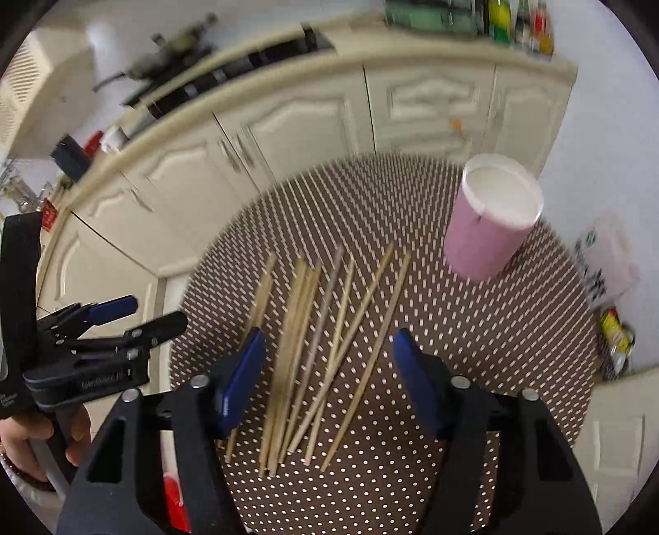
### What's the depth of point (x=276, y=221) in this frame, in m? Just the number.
0.341

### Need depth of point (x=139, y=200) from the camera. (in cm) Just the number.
69.9

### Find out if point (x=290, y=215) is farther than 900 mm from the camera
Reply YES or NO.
NO

